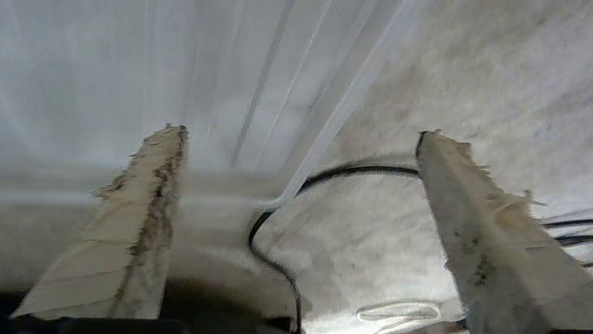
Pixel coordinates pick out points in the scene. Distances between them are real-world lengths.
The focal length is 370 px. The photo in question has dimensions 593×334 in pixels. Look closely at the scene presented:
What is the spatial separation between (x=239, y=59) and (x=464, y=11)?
100mm

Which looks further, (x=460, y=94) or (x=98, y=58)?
(x=460, y=94)

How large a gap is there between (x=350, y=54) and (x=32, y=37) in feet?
0.437

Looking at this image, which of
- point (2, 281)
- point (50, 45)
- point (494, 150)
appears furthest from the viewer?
point (2, 281)

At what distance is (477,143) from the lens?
255 mm

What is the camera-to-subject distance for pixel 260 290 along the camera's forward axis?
18.76 inches

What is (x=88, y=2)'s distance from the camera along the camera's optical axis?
130 millimetres

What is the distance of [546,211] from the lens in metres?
0.391

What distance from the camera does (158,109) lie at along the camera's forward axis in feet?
0.595

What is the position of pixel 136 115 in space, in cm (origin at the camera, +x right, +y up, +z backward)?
(-8.2, 2.6, -18.2)

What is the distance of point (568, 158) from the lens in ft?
0.967

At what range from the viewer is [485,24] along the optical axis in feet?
0.557

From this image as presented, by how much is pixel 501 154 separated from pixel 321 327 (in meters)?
0.643

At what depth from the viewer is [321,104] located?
0.197 metres

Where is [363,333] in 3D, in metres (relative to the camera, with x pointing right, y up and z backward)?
(0.168, -0.423, -0.945)

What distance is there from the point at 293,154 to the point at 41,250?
0.239 metres

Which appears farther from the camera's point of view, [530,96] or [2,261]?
[2,261]
